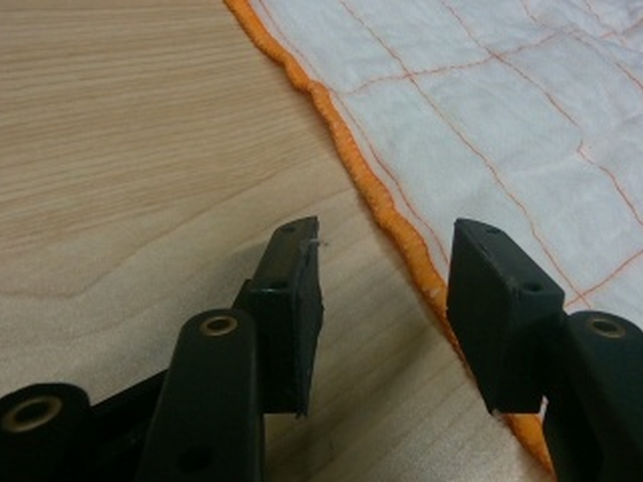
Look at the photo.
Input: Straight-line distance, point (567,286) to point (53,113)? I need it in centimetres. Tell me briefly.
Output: Just about 15.7 centimeters.
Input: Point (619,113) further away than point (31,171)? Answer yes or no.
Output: yes
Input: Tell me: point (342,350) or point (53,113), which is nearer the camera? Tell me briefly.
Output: Point (342,350), it seems.
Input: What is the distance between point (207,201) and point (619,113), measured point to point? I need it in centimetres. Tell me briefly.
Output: My estimate is 17.0 centimeters.
